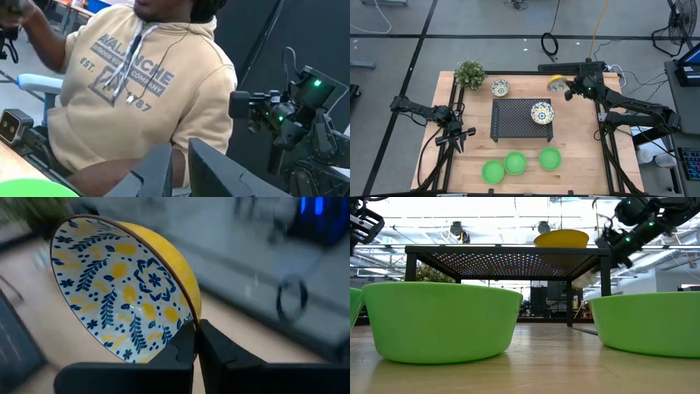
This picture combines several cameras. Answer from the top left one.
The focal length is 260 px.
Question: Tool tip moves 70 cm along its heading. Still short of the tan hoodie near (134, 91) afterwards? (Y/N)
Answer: N

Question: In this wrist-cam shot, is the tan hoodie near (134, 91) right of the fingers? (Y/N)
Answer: N

